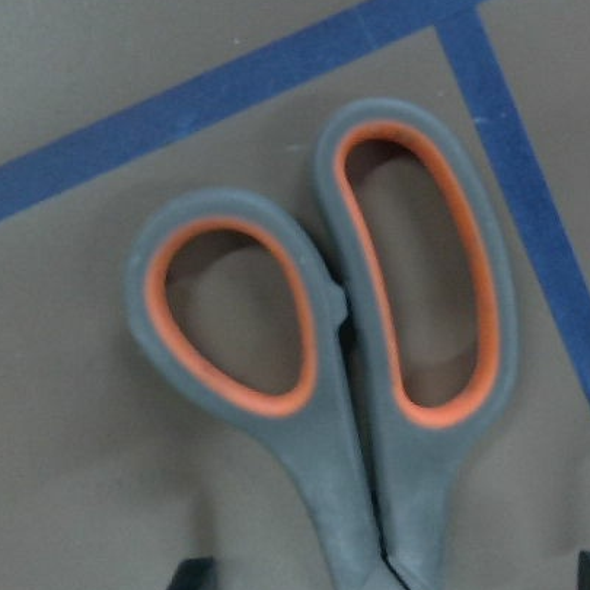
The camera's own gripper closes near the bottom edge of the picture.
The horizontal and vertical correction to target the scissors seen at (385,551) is 0.3cm to the left and 1.2cm up.
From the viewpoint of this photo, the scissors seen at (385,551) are 14.5cm away.
